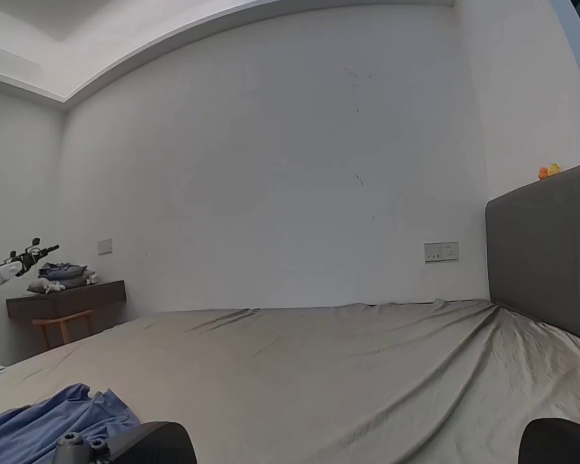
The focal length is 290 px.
How far is the spot at (419, 49) from where the picture was taken?
=> 1.38 meters.
Taking depth into account, what's the distance between the spot at (520, 339) and the spot at (419, 49)?
=> 1.60 meters.
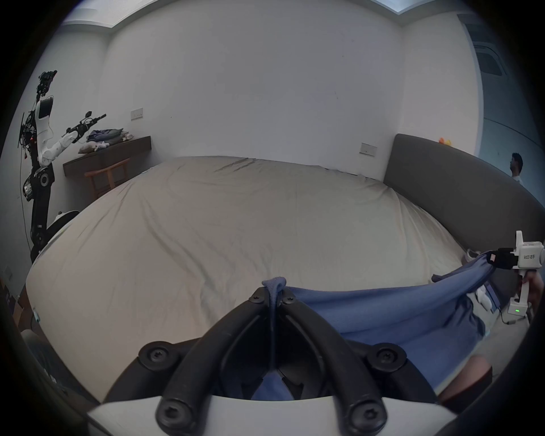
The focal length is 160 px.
How far is the spot at (352, 87) from where the picture was taken?
=> 0.92 meters.
Taking depth into account, what's the distance between the spot at (176, 240) and the spot at (172, 264)?
=> 0.09 meters.
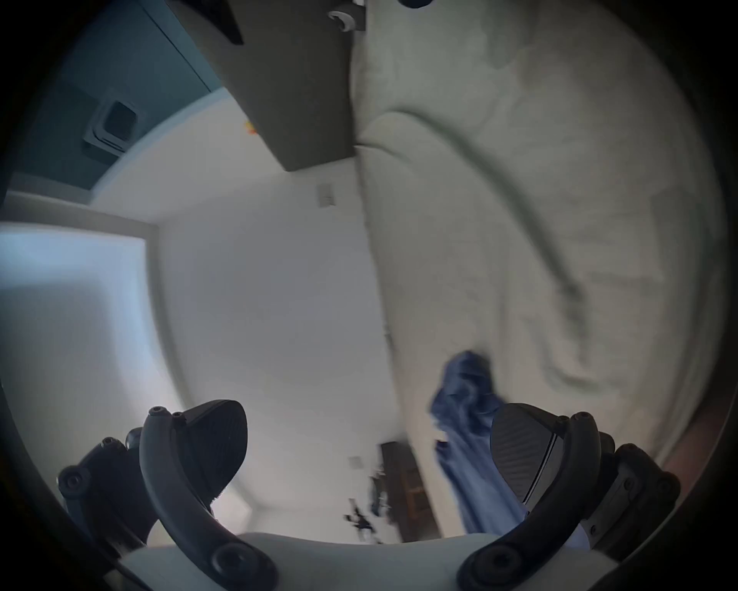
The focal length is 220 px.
How far is the spot at (293, 113) from where the picture was taken?
=> 0.71 meters.
Taking depth into account, what's the distance between the spot at (310, 332) and the spot at (293, 113)?
=> 1.30 meters.
